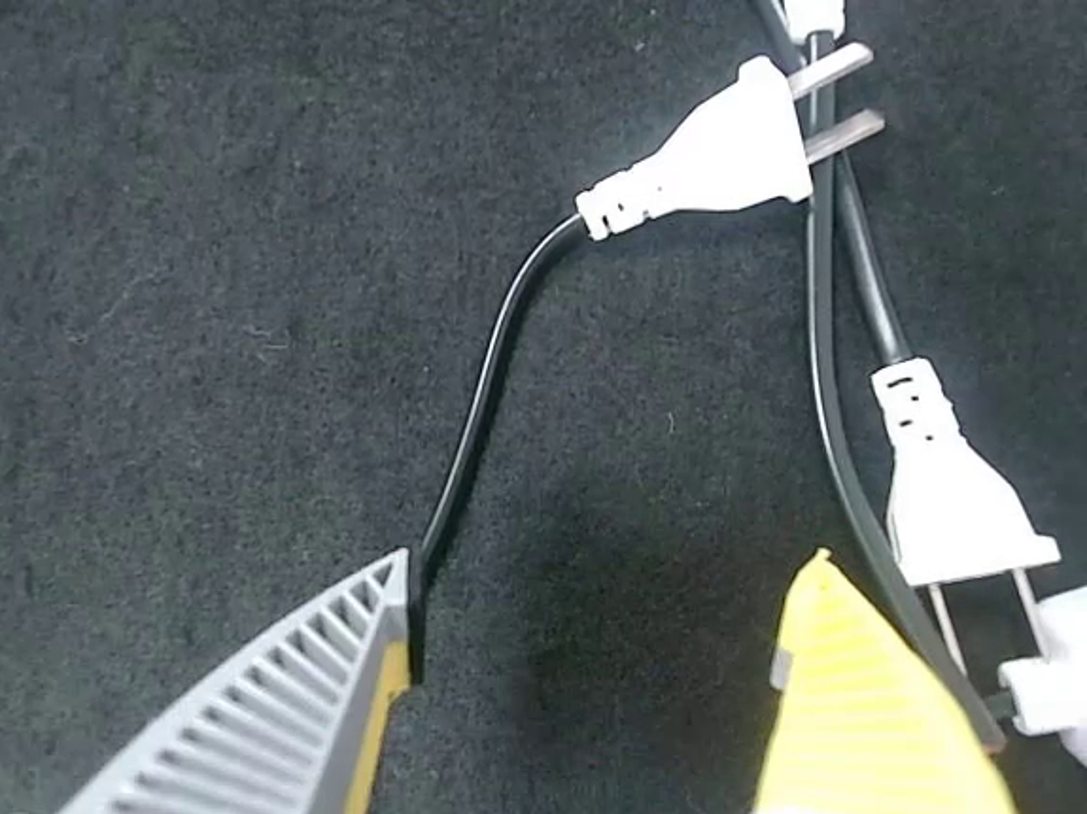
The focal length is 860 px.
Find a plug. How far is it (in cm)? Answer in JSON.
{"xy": [959, 520], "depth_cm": 13.9}
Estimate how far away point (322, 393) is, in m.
0.164
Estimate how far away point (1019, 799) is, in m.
0.144
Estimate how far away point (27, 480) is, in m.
0.167
